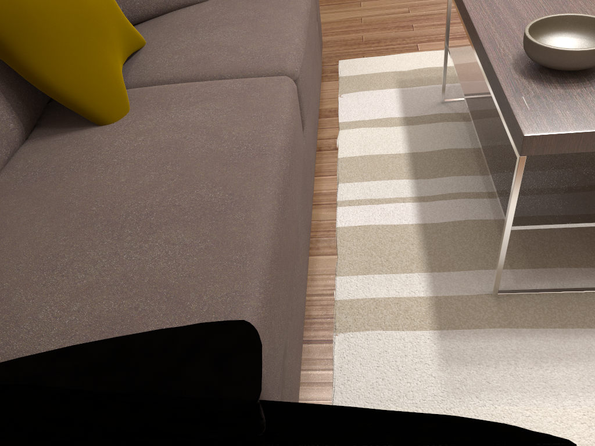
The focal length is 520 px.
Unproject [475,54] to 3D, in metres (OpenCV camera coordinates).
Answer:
(0.54, -0.51, 1.56)

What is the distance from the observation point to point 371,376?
53.7 inches

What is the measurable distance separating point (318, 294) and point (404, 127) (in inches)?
37.6

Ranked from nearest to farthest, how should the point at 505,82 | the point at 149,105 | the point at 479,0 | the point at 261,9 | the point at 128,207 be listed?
1. the point at 128,207
2. the point at 505,82
3. the point at 149,105
4. the point at 479,0
5. the point at 261,9

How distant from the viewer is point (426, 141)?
2099mm

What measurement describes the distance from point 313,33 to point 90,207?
4.23 ft

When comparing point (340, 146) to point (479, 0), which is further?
point (340, 146)

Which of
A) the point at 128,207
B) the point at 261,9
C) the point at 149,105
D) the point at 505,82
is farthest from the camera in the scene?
the point at 261,9

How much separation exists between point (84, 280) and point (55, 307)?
0.07m

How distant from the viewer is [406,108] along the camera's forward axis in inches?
90.7

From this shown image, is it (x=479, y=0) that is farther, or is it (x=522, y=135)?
(x=479, y=0)

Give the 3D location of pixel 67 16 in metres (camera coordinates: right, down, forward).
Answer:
(-0.59, -0.53, 1.32)

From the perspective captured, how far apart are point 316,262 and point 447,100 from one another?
108 centimetres

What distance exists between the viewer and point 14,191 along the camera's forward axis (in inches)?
47.3

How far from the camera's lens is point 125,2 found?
1785 mm

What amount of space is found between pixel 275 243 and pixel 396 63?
1896mm

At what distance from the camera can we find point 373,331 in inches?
57.5

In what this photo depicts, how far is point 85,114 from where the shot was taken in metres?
1.35

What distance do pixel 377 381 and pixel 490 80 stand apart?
2.82 feet

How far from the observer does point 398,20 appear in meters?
3.03

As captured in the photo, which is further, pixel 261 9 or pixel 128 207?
pixel 261 9

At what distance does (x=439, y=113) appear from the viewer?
7.33 ft

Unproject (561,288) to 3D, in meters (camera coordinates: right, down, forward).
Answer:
(0.76, 0.19, 1.47)
